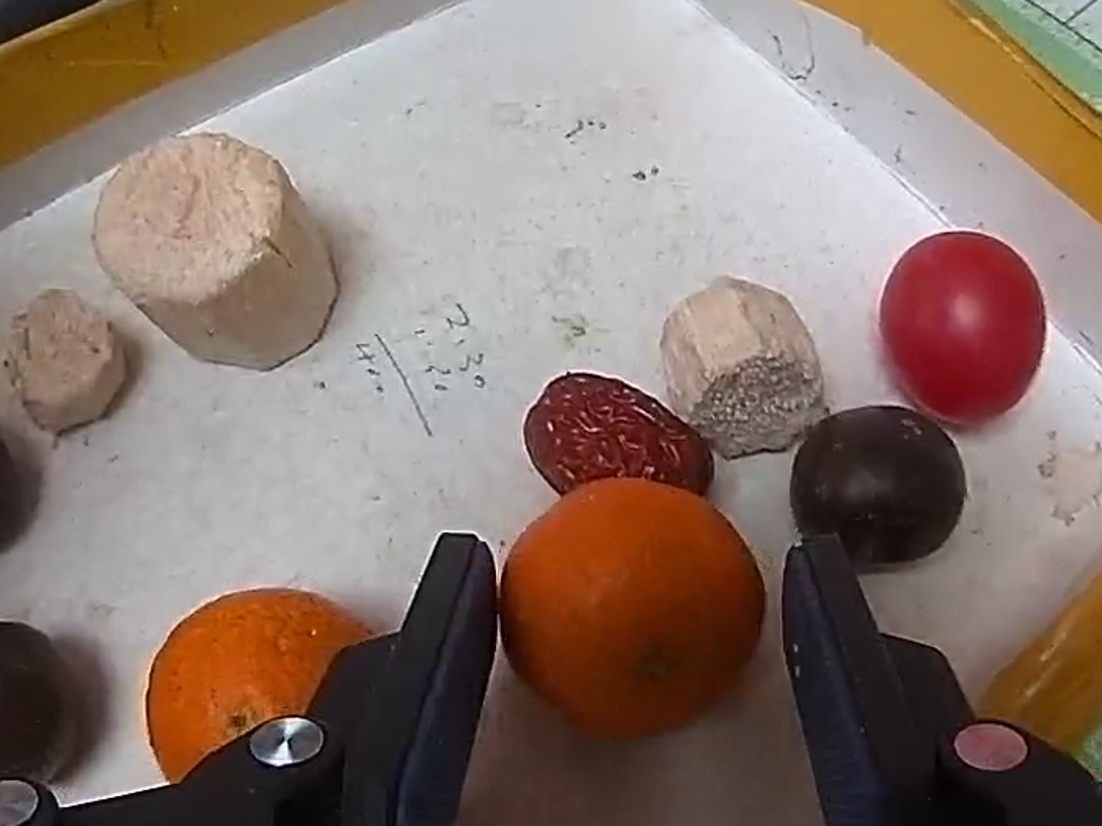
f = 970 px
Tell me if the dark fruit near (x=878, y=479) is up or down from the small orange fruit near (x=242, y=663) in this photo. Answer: Up.
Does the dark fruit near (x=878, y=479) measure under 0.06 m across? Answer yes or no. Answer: Yes.
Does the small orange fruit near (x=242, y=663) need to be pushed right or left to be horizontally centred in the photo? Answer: Right.
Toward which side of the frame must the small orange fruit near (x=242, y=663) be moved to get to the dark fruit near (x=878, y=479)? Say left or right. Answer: Right.
